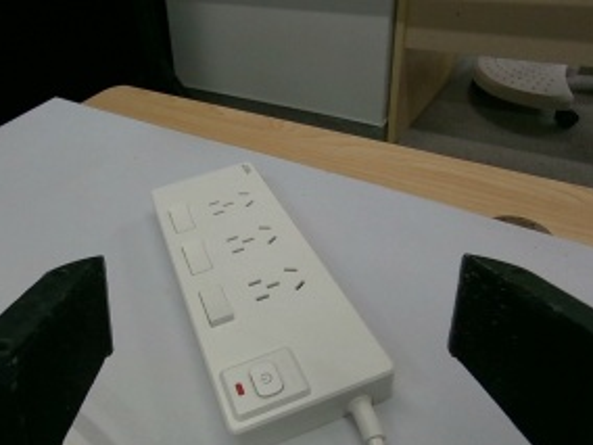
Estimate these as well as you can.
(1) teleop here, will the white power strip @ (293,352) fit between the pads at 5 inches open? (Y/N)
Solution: Y
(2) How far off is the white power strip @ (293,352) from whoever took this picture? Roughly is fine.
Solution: 9 inches
